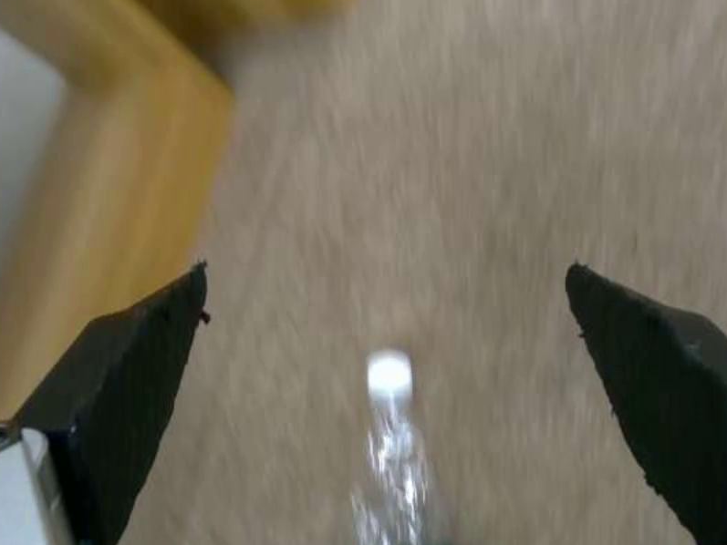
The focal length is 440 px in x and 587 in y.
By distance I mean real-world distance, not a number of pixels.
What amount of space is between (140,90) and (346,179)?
255 millimetres

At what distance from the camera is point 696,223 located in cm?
27.0

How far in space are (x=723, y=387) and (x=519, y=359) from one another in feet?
0.79

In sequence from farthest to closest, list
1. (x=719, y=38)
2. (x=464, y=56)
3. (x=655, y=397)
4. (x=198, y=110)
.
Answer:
(x=198, y=110) → (x=464, y=56) → (x=719, y=38) → (x=655, y=397)

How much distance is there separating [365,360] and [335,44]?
0.29 m

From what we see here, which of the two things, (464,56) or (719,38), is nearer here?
(719,38)

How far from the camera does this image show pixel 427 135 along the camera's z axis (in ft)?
1.32

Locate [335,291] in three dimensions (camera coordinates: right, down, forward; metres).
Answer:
(-0.027, 0.013, 0.422)

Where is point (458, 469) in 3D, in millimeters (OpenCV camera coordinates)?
(68, 106, 316)

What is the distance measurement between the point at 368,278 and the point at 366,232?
3.5 centimetres

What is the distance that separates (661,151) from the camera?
290mm

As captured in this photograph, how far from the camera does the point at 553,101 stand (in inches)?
13.47

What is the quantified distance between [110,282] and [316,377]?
26.3 centimetres

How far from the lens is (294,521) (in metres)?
0.39

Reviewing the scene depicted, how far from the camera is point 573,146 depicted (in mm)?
325

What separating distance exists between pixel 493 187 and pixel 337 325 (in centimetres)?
16.5

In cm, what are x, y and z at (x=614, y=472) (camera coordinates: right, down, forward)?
(15.0, 9.0, 26.3)

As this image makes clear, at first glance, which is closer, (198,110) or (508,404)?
(508,404)

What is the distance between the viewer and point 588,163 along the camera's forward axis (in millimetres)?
315

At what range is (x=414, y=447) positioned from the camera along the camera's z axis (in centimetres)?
33.8

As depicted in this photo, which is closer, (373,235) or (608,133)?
(608,133)

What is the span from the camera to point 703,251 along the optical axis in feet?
0.87

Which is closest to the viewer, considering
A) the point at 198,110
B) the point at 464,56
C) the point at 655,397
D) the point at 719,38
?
the point at 655,397
